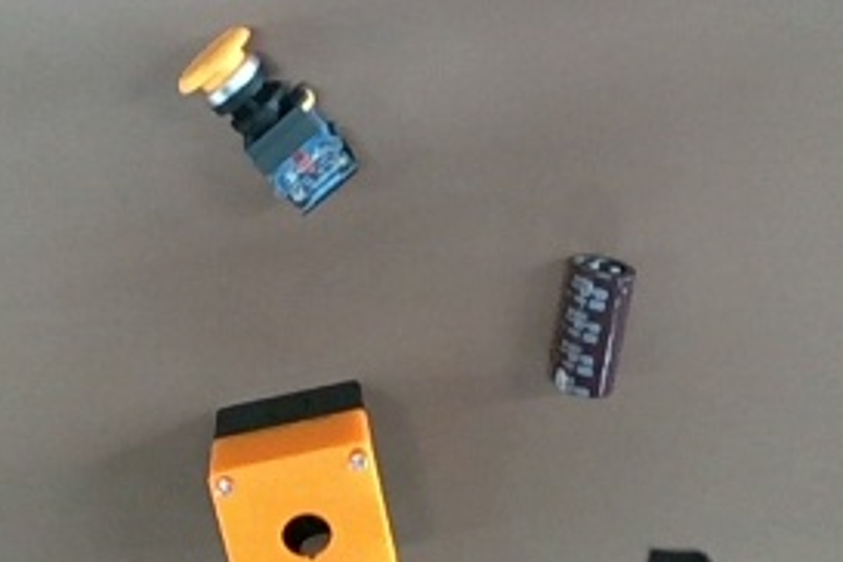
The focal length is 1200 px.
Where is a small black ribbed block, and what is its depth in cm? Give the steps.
Pixel: (594, 325)
Edge pixels: (579, 397), (602, 257)
Apparent size = √((602 − 579)² + (397 − 257)²) = 142 px
Actual size ≈ 6.7 cm
Distance = focal length × actual size ÷ apparent size = 1200 × 6.7 ÷ 142 = 56.6 cm
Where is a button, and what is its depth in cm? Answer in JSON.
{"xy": [273, 115], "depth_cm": 51.7}
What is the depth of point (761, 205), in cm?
57.0
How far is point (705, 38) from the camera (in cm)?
54.7
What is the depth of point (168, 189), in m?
0.545
